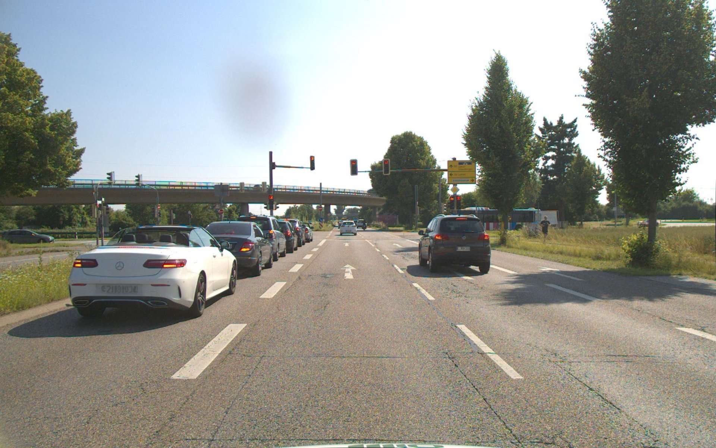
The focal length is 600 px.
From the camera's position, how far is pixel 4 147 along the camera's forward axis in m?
37.4

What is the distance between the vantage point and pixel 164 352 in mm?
6923

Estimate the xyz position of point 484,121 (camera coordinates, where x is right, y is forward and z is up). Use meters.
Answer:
(7.86, 39.12, 6.09)

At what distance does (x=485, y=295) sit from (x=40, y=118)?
127ft

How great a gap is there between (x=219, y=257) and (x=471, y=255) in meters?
8.42

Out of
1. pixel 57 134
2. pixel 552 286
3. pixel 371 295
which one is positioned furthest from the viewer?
pixel 57 134

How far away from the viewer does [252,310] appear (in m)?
10.2

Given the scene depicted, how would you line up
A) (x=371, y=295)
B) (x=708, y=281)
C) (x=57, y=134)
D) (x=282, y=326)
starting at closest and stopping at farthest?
(x=282, y=326) → (x=371, y=295) → (x=708, y=281) → (x=57, y=134)

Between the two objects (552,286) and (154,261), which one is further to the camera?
(552,286)

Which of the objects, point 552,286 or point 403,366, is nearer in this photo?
point 403,366

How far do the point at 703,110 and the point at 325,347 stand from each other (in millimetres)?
17832

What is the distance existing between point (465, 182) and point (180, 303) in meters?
46.2

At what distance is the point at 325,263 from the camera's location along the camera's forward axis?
818 inches

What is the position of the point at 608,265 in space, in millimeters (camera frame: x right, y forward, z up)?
(8461, 20869, -1487)

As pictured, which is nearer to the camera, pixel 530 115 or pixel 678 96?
pixel 678 96

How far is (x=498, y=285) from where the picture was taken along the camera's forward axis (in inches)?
562

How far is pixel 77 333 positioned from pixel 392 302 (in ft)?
17.6

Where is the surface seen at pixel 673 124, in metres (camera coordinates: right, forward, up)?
(10.53, 20.47, 3.11)

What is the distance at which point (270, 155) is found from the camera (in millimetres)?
48704

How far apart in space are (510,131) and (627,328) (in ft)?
101

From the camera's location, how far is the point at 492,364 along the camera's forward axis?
644cm

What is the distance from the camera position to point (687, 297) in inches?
493

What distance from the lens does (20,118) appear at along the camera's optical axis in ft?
123
